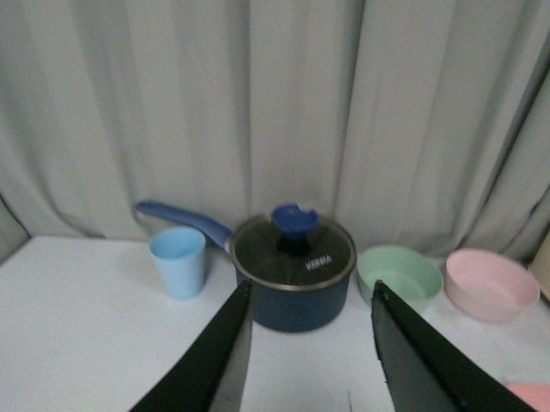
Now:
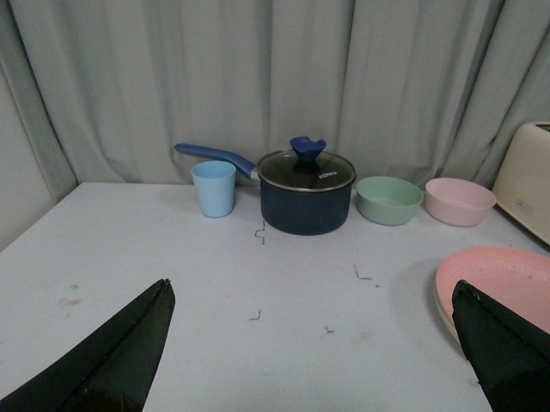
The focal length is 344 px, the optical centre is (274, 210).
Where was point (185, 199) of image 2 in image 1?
[148, 266]
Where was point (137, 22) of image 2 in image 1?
[75, 61]
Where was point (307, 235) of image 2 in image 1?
[291, 333]
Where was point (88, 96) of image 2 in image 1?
[26, 145]
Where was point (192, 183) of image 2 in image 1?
hidden
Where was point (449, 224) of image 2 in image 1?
[475, 317]
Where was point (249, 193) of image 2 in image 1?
[228, 258]
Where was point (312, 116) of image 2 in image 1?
[303, 176]
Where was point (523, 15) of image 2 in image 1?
out of view
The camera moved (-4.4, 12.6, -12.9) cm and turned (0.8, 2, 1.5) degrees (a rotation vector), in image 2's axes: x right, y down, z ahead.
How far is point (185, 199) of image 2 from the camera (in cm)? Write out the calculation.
Same point in image 1: (148, 266)
Lens distortion: small
Without the rotation = (148, 266) rotated by (-0.8, -2, -1.5) degrees = (135, 275)
Shift in y = 275 - 199 = 76 px
Pixels from centre = 275 - 210 = 65 px
Depth = (focal length × move down - pixels from centre × move ahead) / shift = (344 × 12.6 - 65 × (-12.9)) / 76 = (4334.4 - (-838.5)) / 76 = 5172.9 / 76 = 68.1 cm
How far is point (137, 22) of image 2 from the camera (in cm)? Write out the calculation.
Same point in image 1: (75, 61)
Lens distortion: small
Without the rotation = (75, 61) rotated by (-0.8, -2, -1.5) degrees = (56, 69)
Shift in x = 56 - 137 = -81 px
Pixels from centre = 56 - 274 = -218 px
Depth = (focal length × move right - pixels from centre × move ahead) / shift = (344 × (-4.4) - (-218) × (-12.9)) / (-81) = (-1513.6 - 2812.2) / (-81) = -4325.8 / (-81) = 53.4 cm
